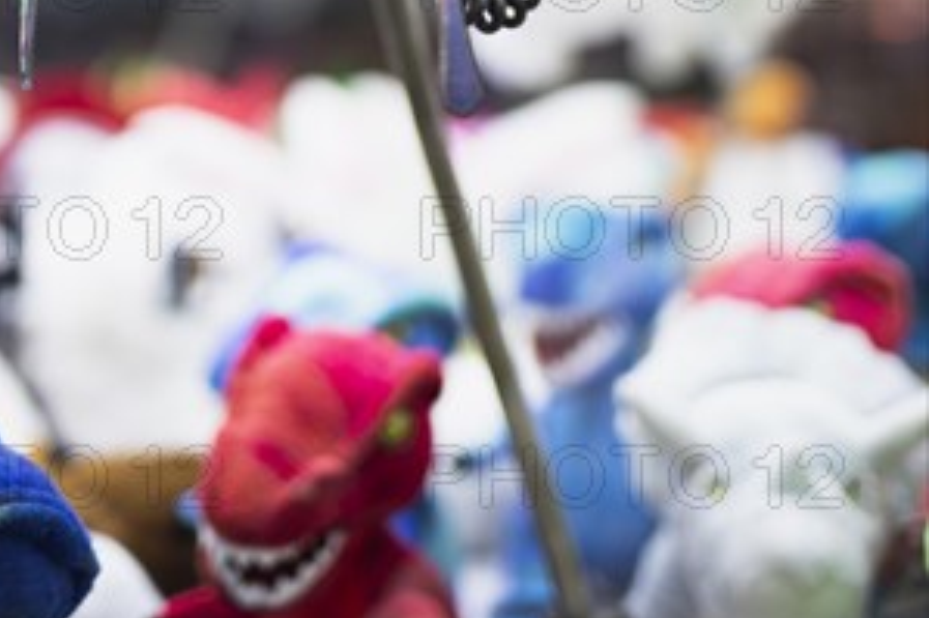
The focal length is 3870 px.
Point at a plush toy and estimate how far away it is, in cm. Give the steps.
Location: (349, 302)
Endpoints: (256, 305), (455, 309)
Apparent size = √((455 − 256)² + (309 − 305)²) = 199 px
Actual size ≈ 9.8 cm
Distance = focal length × actual size ÷ apparent size = 3870 × 9.8 ÷ 199 = 190.6 cm
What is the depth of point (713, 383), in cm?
182.3
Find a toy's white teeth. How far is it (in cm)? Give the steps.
Location: (268, 566)
Endpoints: (215, 569), (334, 560)
Apparent size = √((334 − 215)² + (569 − 560)²) = 119 px
Actual size ≈ 5.3 cm
Distance = focal length × actual size ÷ apparent size = 3870 × 5.3 ÷ 119 = 172.4 cm
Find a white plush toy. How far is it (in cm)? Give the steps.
Location: (141, 271)
Endpoints: (94, 445), (184, 107)
Apparent size = √((184 − 94)² + (445 − 107)²) = 350 px
Actual size ≈ 18.1 cm
Distance = focal length × actual size ÷ apparent size = 3870 × 18.1 ÷ 350 = 200.1 cm
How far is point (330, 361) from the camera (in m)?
1.75
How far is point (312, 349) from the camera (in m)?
1.75
